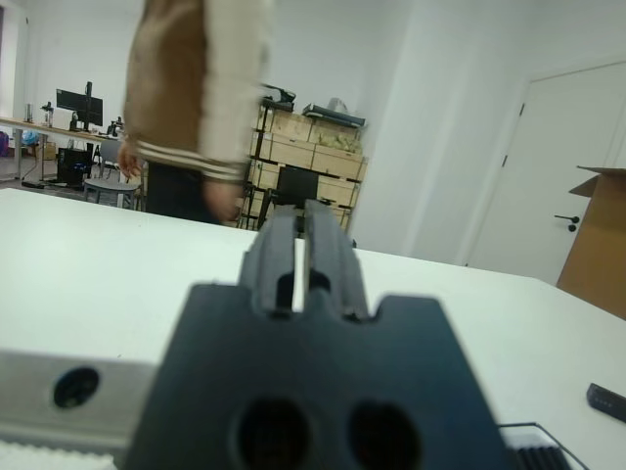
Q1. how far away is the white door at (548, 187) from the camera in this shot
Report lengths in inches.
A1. ~83.5 inches

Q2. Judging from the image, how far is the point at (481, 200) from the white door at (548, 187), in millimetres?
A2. ~609 millimetres

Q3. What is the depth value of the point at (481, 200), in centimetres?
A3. ~271.4 centimetres

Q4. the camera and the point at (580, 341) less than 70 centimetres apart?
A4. yes

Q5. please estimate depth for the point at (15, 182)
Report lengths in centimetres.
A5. ~258.5 centimetres

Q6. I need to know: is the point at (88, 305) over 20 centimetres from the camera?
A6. yes

